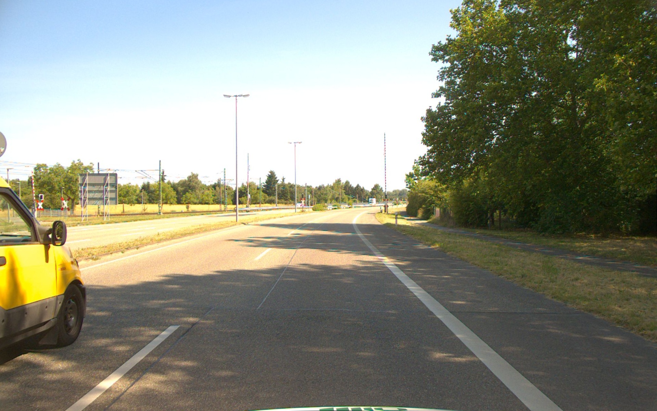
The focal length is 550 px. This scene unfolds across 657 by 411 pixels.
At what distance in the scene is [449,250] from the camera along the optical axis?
18.3m

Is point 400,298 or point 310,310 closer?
point 310,310

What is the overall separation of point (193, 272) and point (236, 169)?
33.8 metres

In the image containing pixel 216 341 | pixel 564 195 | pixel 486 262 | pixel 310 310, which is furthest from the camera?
pixel 564 195

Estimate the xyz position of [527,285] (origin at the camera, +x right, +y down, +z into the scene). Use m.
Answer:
(3.72, 1.53, 10.63)

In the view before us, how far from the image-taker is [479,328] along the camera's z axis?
685 cm

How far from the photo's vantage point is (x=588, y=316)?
25.3 ft

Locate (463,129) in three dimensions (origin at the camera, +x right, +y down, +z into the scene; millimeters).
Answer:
(7391, -3968, 31584)

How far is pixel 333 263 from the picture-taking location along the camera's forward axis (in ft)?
46.6

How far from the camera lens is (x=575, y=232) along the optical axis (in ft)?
110

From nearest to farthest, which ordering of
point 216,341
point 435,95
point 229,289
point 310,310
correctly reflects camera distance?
1. point 216,341
2. point 310,310
3. point 229,289
4. point 435,95

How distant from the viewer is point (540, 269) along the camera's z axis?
1346cm

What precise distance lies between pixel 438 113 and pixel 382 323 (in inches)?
1125

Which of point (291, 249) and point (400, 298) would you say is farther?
point (291, 249)

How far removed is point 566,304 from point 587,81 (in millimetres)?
15645

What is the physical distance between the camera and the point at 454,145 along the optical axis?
108 ft

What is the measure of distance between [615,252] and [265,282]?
14.7 m

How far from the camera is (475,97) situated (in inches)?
1392

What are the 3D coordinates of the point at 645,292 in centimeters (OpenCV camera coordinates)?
(564, 156, 1000)

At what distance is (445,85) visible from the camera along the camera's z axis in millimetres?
37177

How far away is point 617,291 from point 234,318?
705 cm

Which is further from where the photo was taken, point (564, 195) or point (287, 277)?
point (564, 195)

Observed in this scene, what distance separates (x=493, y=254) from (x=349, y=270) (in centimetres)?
627
